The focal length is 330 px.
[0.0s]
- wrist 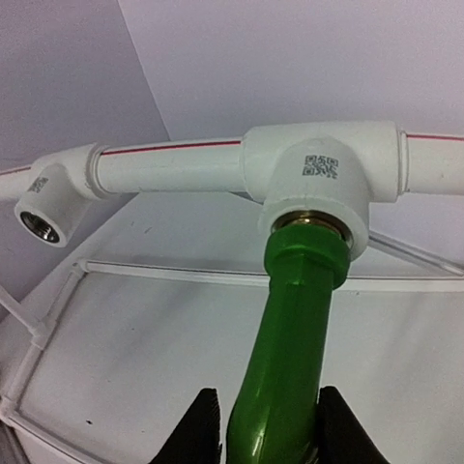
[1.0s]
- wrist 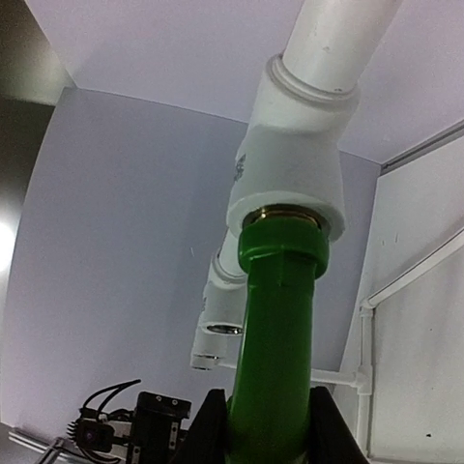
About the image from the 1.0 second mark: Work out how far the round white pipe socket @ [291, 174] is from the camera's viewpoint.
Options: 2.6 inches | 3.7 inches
3.7 inches
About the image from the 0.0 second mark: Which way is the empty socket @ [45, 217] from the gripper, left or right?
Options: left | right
left
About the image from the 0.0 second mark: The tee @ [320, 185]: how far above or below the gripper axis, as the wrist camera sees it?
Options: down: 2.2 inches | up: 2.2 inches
up: 2.2 inches
